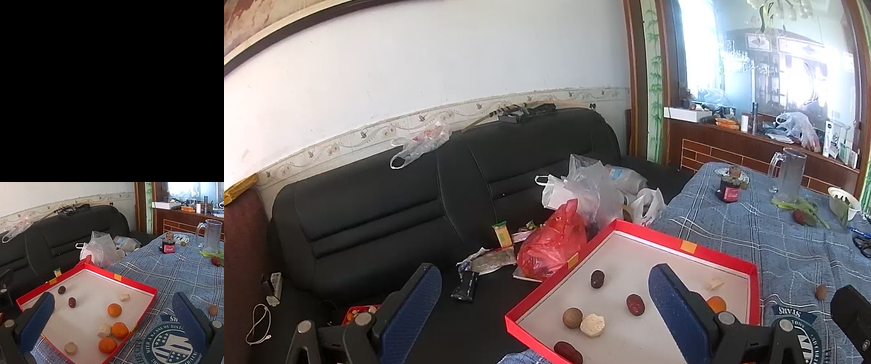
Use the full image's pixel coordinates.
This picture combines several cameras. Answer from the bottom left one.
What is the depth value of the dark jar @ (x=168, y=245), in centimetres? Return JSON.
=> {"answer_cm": 55.6}
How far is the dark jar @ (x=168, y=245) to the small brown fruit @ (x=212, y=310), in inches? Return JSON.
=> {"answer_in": 13.8}
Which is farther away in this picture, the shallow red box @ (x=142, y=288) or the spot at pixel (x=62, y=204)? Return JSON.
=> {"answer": "spot at pixel (x=62, y=204)"}
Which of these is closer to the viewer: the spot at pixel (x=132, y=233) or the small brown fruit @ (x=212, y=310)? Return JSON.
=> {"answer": "small brown fruit @ (x=212, y=310)"}
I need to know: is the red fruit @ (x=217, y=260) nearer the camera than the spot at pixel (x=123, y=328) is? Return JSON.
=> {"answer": false}
